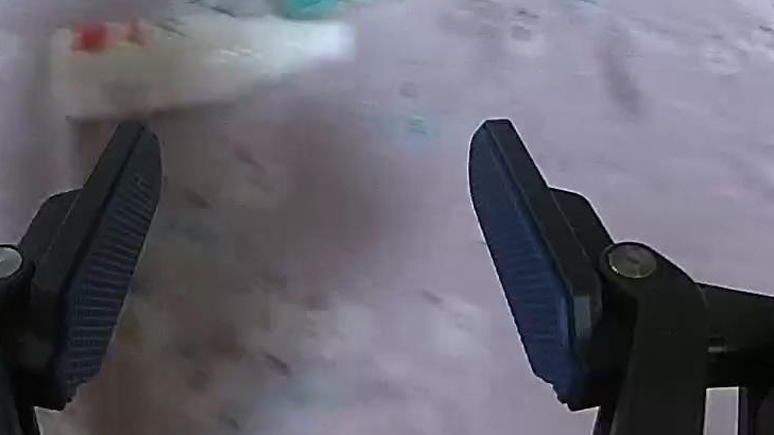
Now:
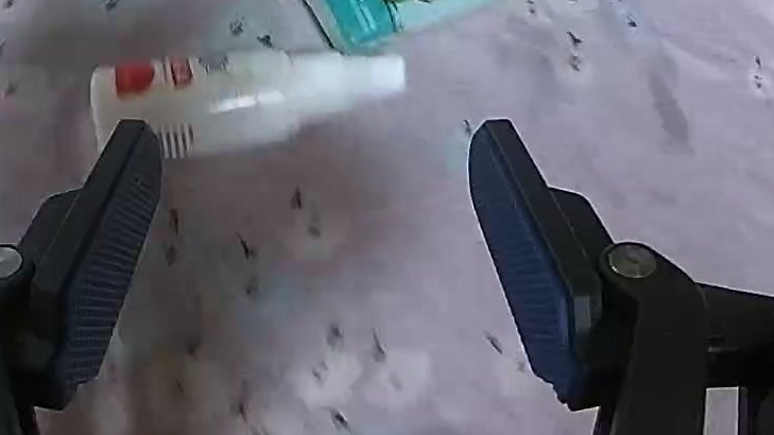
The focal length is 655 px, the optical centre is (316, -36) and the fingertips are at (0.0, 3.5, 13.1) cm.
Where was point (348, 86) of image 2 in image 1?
[294, 49]
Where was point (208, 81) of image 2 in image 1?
[161, 43]
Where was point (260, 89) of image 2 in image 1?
[211, 52]
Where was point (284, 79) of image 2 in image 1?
[233, 43]
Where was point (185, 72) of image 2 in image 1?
[137, 34]
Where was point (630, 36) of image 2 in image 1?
[580, 10]
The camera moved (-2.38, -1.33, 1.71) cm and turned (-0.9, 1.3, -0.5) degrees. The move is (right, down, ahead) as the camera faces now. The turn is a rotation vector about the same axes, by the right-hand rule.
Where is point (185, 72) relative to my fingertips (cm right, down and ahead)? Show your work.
Match in image 1: (137, 34)
Lens distortion: small
Corrected for the turn = (137, 34) rotated by (0.9, -1.3, 0.5) degrees = (121, 22)
Disparity in x = 121 - 185 = -64 px
Pixels from centre = 121 - 316 = -195 px
Depth = (focal length × move right - pixels from centre × move ahead) / disparity = (655 × (-2.38) - (-195) × 1.71) / (-64) = (-1558.9 - (-333.45)) / (-64) = -1225.45 / (-64) = 19.1 cm
Right of the camera ≈ -4.0 cm
Down from the camera ≈ 3.3 cm
From the fingertips = (right, down, depth) - fingertips = (-4.0, 3.3, 19.1) - (0.0, 3.5, 13.1) = (-4.0, -0.2, 6.0) cm
Between the fingers? no
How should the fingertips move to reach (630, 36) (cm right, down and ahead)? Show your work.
Match in image 1: (580, 10)
Lens distortion: too large to triangulate
Depth ≈ 25.4 cm
Right of the camera ≈ 13.3 cm
Down from the camera ≈ 3.1 cm
From the fingertips = (right, down, depth) - fingertips = (13.3, 3.1, 25.4) - (0.0, 3.5, 13.1) = (13.3, -0.4, 12.3) cm
Between the fingers? no
